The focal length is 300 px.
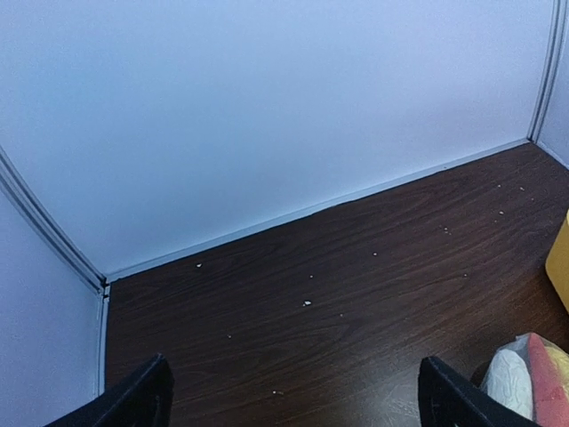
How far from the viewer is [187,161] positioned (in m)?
0.462

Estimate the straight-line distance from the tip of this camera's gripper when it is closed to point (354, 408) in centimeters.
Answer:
29.6

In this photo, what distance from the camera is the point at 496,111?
0.573 m

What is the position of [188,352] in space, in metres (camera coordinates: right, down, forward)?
(-0.158, 0.197, 0.405)

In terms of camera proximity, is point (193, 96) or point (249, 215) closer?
point (193, 96)

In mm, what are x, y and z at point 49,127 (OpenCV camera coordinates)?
(-377, -147, 342)

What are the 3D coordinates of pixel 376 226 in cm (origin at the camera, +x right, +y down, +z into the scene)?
(15.1, 0.7, 52.1)

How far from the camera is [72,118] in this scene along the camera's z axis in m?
0.350

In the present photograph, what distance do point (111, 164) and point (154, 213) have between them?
0.403 feet

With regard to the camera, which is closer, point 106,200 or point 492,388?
point 492,388

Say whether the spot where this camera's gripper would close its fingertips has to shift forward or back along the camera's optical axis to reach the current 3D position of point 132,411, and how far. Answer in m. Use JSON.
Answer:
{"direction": "back", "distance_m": 0.027}

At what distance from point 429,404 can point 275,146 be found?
459 millimetres

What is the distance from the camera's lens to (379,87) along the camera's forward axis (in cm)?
47.1

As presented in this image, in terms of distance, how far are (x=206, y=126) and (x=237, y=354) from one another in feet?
1.129

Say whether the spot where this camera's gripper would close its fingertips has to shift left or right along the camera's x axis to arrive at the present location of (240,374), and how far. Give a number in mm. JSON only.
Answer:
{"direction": "left", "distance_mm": 73}

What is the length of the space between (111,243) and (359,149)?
51.3cm

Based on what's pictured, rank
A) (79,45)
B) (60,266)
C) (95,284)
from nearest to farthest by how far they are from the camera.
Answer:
(79,45), (60,266), (95,284)

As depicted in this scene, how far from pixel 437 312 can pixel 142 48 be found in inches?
22.07

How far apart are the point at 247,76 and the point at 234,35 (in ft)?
0.217

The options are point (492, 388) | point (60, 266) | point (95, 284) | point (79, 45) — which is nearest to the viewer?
point (492, 388)

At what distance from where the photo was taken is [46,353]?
32.3 centimetres

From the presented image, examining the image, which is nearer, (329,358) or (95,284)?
(329,358)

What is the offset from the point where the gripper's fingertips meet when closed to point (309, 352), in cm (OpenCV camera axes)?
(2.3, 12.5, 28.9)

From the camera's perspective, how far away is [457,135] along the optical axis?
0.587 m

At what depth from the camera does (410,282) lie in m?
0.430

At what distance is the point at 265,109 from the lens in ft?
1.464

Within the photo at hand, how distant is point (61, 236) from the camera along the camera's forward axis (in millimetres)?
455
